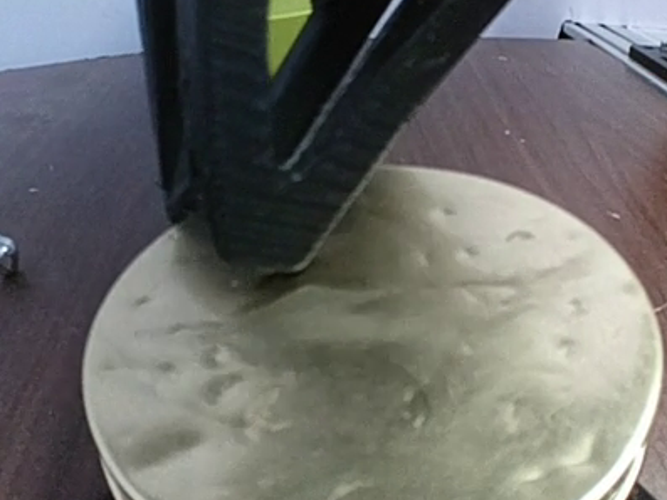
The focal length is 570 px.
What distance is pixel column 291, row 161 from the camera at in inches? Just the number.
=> 3.2
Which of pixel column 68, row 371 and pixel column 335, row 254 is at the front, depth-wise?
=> pixel column 335, row 254
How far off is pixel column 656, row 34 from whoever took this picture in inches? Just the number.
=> 18.7
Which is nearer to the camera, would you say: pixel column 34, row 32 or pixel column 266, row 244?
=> pixel column 266, row 244
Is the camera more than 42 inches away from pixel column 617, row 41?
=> no
